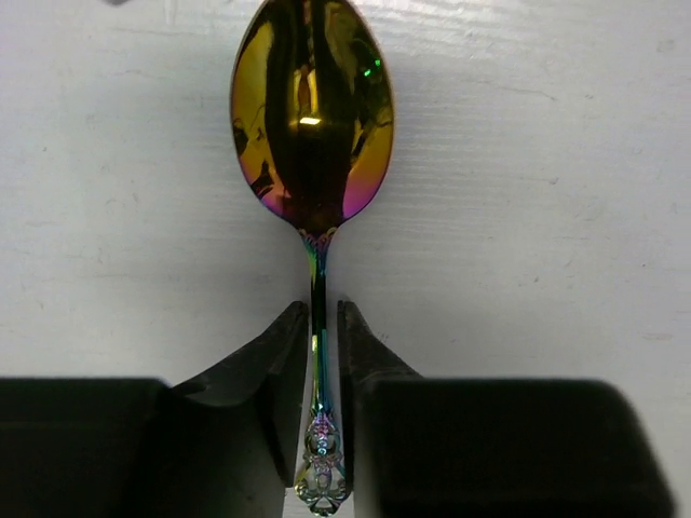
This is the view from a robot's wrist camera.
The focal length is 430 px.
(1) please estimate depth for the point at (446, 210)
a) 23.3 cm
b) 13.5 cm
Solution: b) 13.5 cm
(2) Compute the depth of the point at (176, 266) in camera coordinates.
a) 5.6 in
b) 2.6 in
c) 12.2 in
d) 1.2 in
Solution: a) 5.6 in
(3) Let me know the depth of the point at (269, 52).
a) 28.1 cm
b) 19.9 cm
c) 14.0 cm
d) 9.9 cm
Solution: d) 9.9 cm
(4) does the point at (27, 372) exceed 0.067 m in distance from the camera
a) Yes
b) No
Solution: a) Yes
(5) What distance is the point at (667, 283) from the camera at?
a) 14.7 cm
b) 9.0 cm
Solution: a) 14.7 cm
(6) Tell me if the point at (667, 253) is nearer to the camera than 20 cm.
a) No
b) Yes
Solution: b) Yes
